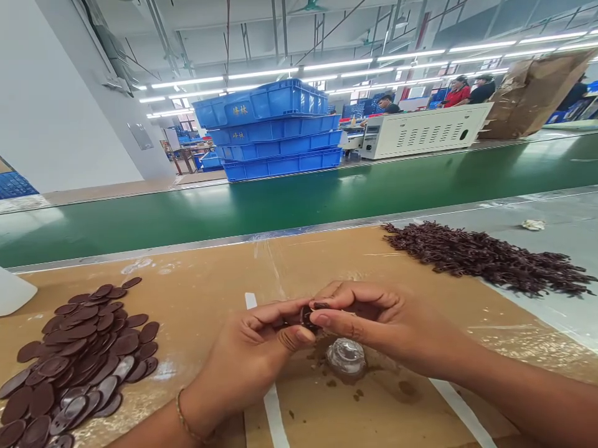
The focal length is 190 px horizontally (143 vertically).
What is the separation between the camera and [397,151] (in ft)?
3.86

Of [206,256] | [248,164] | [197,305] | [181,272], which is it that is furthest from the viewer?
[248,164]

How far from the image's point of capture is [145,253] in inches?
15.77

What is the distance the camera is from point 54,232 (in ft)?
3.80

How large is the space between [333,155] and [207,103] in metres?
0.65

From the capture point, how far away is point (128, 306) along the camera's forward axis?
0.881 feet

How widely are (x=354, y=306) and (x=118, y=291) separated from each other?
1.283 feet

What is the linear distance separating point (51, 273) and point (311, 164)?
1088 mm

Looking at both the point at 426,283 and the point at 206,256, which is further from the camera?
the point at 206,256

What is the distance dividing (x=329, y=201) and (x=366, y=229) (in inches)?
36.08

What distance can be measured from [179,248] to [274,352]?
374 millimetres

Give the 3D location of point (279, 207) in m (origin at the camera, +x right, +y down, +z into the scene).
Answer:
(-0.138, -0.142, 1.280)

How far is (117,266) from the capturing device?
1.162 feet

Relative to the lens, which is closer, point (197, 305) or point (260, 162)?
point (197, 305)

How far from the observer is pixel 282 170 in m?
1.00

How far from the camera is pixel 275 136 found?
0.78m

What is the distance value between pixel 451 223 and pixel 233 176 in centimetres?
84.3

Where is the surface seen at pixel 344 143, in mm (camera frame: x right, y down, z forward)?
(250, -627, 1243)

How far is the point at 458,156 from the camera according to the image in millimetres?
1415

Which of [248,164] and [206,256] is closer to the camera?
[206,256]

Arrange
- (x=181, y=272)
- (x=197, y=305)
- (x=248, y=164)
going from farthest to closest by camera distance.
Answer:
(x=248, y=164), (x=181, y=272), (x=197, y=305)

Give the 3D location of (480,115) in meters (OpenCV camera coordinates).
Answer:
(0.863, -0.711, 1.198)

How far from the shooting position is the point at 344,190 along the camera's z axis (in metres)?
1.34
